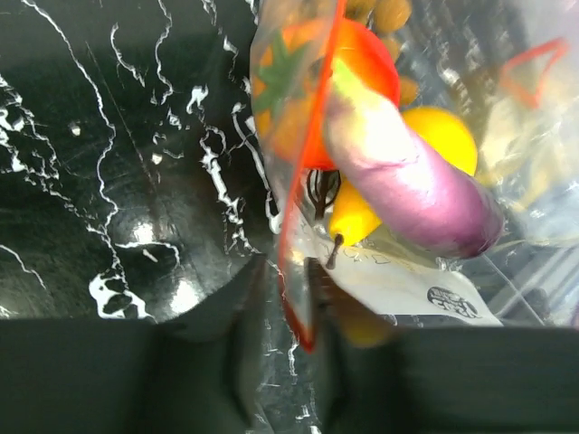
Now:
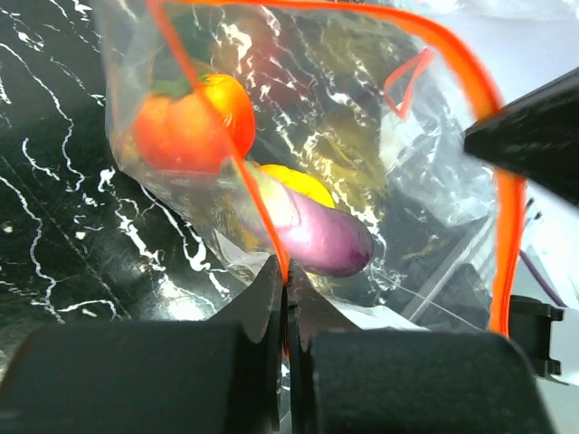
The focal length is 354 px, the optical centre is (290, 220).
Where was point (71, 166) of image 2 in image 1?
[161, 74]
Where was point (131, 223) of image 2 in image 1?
[215, 159]
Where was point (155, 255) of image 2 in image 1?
[234, 203]
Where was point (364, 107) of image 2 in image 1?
[469, 92]
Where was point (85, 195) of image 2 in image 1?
[170, 113]
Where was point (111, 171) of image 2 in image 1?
[204, 91]
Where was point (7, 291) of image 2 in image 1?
[62, 207]
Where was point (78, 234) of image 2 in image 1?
[154, 157]
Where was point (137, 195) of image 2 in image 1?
[228, 128]
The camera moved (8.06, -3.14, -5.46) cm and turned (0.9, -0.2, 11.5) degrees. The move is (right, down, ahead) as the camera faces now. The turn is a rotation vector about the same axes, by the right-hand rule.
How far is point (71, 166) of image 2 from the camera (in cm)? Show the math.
Same point in image 1: (161, 74)
Lens distortion: small
Corrected for the turn = (161, 74) rotated by (-0.9, 0.2, -11.5) degrees = (137, 109)
Disparity in x = 137 - 71 = 66 px
Pixels from centre = 137 - 290 = -153 px
Depth = (focal length * move right - pixels from centre * move ahead) / disparity = (354 * 8.06 - (-153) * (-5.46)) / 66 = (2853.24 - 835.38) / 66 = 2017.86 / 66 = 30.6 cm
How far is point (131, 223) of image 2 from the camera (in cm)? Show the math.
Same point in image 1: (215, 159)
Lens distortion: small
Corrected for the turn = (215, 159) rotated by (-0.9, 0.2, -11.5) degrees = (206, 181)
Disparity in x = 206 - 131 = 75 px
Pixels from centre = 206 - 290 = -84 px
Depth = (focal length * move right - pixels from centre * move ahead) / disparity = (354 * 8.06 - (-84) * (-5.46)) / 75 = (2853.24 - 458.64) / 75 = 2394.6 / 75 = 31.9 cm
